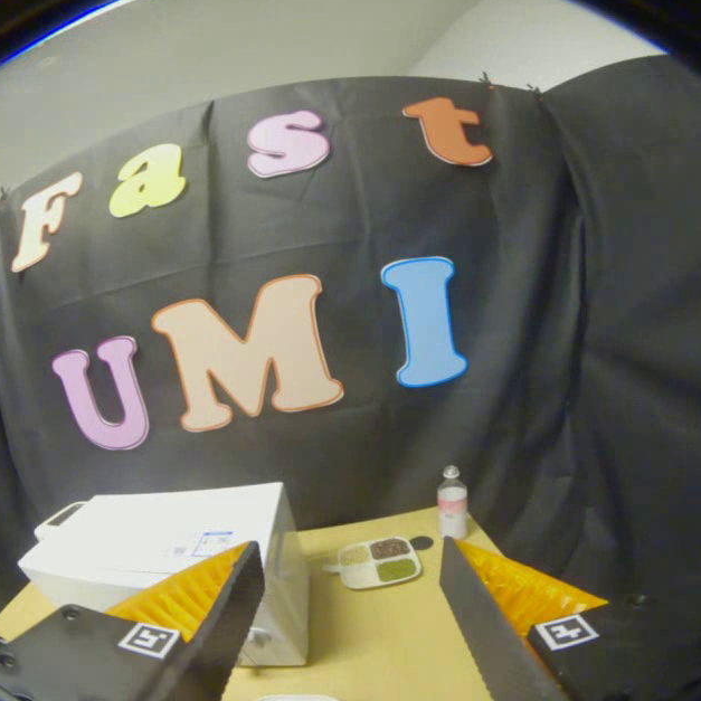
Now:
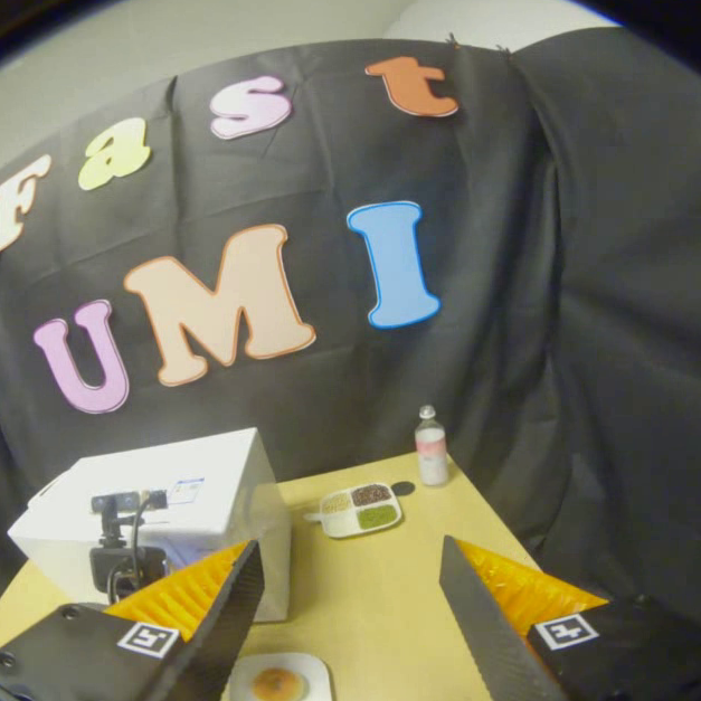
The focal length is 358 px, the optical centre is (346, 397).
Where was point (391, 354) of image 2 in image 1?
[417, 413]
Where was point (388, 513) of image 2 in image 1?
[407, 567]
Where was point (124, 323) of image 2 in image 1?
[149, 363]
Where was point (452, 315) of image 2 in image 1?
[478, 376]
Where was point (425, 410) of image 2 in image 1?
[449, 470]
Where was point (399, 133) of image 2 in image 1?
[435, 182]
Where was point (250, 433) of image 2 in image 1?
[276, 488]
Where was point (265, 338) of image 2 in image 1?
[293, 391]
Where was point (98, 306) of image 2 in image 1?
[123, 343]
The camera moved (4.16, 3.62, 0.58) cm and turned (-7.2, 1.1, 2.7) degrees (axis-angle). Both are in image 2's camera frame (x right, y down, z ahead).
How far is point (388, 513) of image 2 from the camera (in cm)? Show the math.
Match in image 1: (407, 567)
Lens distortion: too large to triangulate
Depth ≈ 65.6 cm
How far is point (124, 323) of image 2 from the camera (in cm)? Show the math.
Match in image 1: (149, 363)
Lens distortion: too large to triangulate
Depth ≈ 68.5 cm
